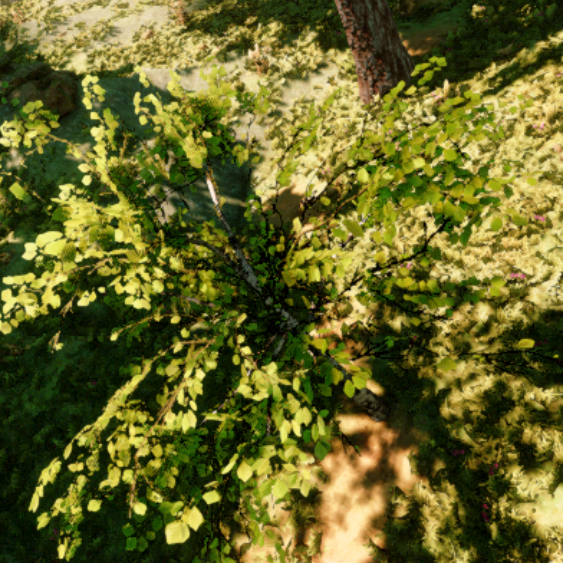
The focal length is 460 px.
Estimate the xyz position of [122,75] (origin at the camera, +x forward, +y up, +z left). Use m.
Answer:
(13.72, 6.47, 4.99)

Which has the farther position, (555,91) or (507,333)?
(555,91)

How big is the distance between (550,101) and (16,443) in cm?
1113

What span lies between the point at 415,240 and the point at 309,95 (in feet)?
20.0

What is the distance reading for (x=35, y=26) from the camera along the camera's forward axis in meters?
16.6

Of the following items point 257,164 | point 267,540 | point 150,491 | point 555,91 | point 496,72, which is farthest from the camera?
point 257,164

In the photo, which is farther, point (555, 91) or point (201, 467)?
point (555, 91)

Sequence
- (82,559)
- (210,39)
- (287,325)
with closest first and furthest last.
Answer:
(287,325) < (82,559) < (210,39)

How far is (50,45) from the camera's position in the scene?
1581 cm

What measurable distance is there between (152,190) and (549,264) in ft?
25.1

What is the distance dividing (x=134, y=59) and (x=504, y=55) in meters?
10.9

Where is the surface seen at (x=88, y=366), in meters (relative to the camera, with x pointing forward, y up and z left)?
(8.00, -1.48, 3.43)

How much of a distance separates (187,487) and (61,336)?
19.5ft

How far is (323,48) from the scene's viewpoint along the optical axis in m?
12.3

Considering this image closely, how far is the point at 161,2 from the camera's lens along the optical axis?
17.5 meters

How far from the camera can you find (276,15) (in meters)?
13.7

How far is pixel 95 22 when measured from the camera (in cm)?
1725

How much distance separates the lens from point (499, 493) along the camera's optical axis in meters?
5.51

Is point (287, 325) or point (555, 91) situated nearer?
point (287, 325)

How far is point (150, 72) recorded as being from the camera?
41.3 ft

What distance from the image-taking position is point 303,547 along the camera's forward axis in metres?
6.03

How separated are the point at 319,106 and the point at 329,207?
3.46 m

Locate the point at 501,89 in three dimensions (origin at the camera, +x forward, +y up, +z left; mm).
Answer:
(9131, 3803, -4305)
